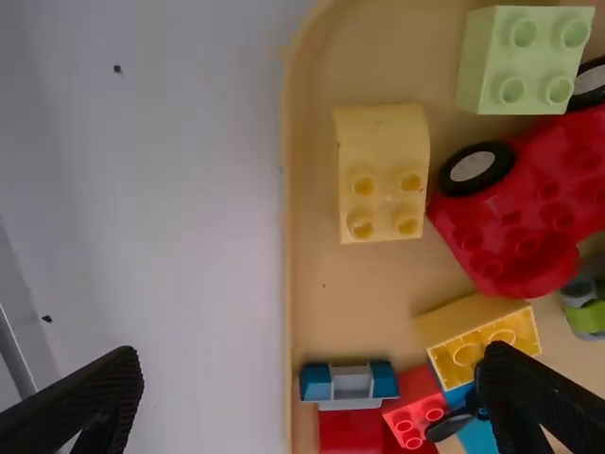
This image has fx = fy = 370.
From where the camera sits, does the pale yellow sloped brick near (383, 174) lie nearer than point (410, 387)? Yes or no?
yes
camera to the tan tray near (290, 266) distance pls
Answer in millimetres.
~160 mm
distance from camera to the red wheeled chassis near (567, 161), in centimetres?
~13.0 cm
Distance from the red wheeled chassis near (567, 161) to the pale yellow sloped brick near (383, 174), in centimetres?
~6.7 cm
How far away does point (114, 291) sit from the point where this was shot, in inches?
~6.5 in
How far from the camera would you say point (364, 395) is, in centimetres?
~18.7 cm
